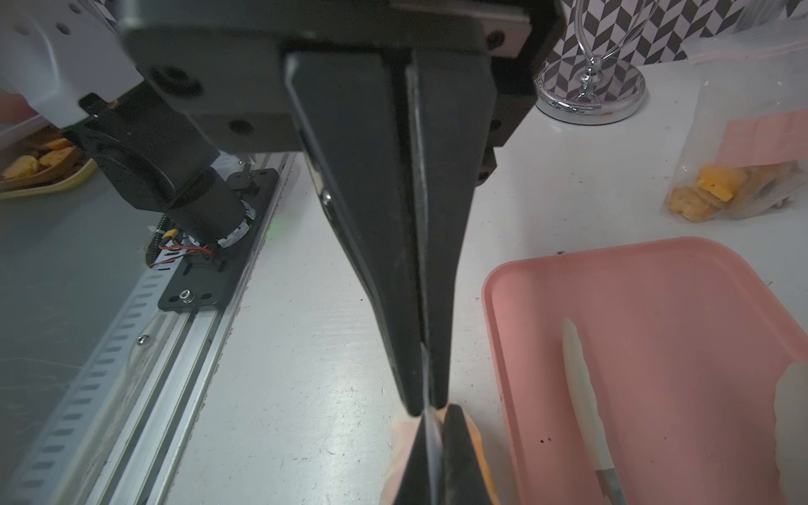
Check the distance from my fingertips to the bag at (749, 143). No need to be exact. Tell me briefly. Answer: 41 centimeters away.
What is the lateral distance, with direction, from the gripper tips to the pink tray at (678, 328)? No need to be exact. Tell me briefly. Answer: 19 centimeters right, approximately.
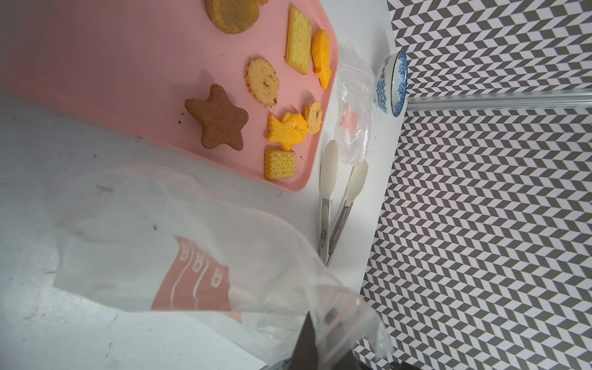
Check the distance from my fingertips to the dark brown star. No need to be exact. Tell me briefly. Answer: 17 centimeters away.
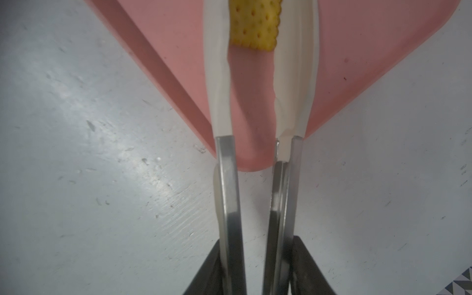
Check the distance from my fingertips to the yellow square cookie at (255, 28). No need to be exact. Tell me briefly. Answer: 12 centimeters away.
